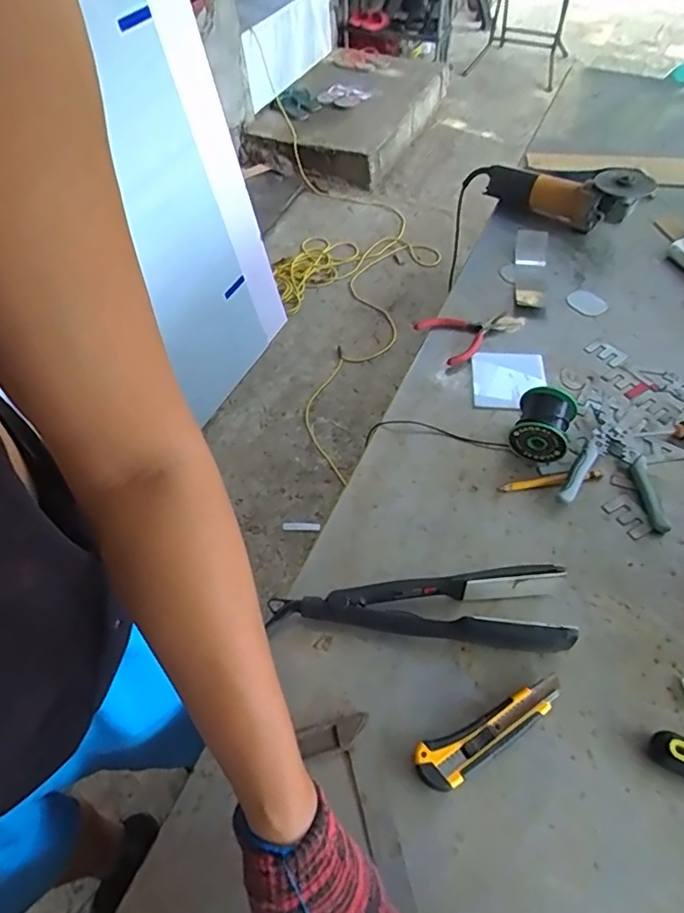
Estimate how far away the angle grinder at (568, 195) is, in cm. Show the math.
Edges: (485, 190), (654, 192)
True span across the view: about 30.8 cm
Span in pixels = sqrt((654 - 485)^2 + (192 - 190)^2) = 169 px
Focal length: about 550 px
Depth = focal length * true span / span in pixels = 550 * 30.8 / 169 = 100.2 cm
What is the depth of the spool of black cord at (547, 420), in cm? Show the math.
Edges: (554, 387), (531, 460)
True span across the view: about 9.8 cm
Span in pixels = sqrt((554 - 531)^2 + (460 - 387)^2) = 77 px
Depth = focal length * true span / span in pixels = 550 * 9.8 / 77 = 70.0 cm
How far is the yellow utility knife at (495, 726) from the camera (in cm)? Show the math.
Edges: (415, 768), (559, 692)
True span across the view: about 15.5 cm
Span in pixels = sqrt((559 - 415)^2 + (768 - 692)^2) = 163 px
Depth = focal length * true span / span in pixels = 550 * 15.5 / 163 = 52.3 cm
